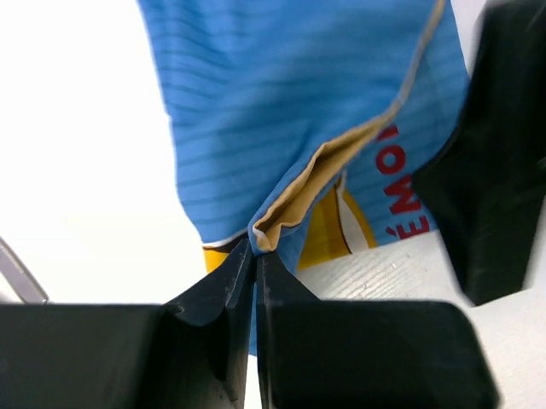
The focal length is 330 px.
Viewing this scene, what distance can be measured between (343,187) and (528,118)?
5.67 inches

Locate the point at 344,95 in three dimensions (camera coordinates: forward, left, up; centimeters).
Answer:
(21.2, -4.8, 7.3)

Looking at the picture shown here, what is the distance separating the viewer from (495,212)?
0.108 metres

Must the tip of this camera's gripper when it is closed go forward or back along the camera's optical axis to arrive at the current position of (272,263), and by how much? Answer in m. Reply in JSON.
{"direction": "back", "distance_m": 0.038}

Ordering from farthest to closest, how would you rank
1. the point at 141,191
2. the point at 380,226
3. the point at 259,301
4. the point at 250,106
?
1. the point at 141,191
2. the point at 380,226
3. the point at 250,106
4. the point at 259,301

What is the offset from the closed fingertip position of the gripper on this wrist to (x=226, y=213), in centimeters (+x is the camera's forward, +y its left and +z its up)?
(6.0, 2.1, 1.5)

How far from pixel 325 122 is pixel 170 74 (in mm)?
110

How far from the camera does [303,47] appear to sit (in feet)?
0.653

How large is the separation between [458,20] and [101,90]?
0.252 metres

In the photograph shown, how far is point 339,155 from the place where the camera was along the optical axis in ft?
0.637

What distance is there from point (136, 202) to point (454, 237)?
21.3cm

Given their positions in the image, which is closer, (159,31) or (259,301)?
(259,301)

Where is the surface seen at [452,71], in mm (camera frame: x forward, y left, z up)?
(210, -117, 89)

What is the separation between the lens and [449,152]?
123 mm

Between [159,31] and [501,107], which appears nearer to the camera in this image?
[501,107]

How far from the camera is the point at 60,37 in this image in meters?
0.250

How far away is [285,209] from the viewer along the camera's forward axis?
6.59 inches

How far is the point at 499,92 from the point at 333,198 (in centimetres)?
14.4

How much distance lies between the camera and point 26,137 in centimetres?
26.2

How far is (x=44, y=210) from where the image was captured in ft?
0.872

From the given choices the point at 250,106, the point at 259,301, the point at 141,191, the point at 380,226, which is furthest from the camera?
the point at 141,191

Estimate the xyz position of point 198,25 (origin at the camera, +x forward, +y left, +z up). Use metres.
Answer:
(0.224, 0.048, 0.125)

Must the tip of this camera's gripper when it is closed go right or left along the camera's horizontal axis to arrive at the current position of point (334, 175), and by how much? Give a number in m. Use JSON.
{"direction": "right", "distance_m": 0.044}

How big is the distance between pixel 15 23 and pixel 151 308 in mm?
326

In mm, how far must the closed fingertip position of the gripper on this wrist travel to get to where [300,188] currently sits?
44

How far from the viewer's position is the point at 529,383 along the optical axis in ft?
0.740
